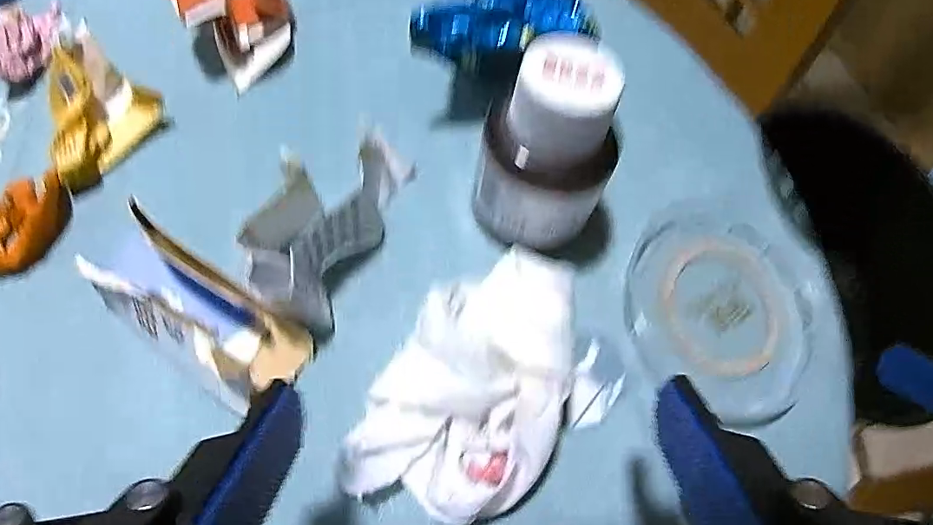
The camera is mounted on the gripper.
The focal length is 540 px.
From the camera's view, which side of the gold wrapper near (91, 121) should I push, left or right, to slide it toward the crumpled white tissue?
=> left
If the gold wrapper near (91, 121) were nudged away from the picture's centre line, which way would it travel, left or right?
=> left
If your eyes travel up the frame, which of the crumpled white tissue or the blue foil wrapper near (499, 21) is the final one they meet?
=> the blue foil wrapper
